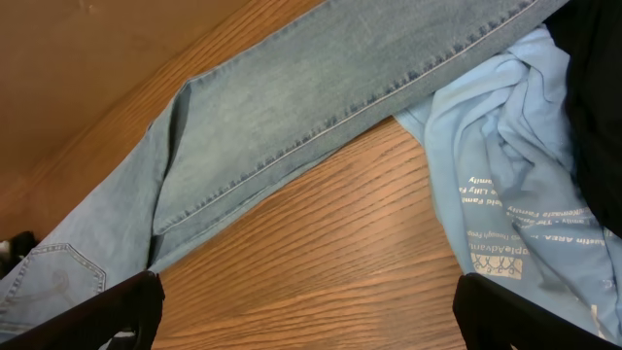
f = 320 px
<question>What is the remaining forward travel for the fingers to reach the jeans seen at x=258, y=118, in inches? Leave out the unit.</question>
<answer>12.8</answer>
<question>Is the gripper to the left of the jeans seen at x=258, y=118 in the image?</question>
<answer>No</answer>
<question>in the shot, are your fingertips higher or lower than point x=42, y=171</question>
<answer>Lower</answer>
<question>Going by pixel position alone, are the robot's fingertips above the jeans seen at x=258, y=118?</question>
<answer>No</answer>
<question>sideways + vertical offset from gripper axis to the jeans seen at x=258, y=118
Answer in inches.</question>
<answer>2.6 to the left and 1.2 down</answer>
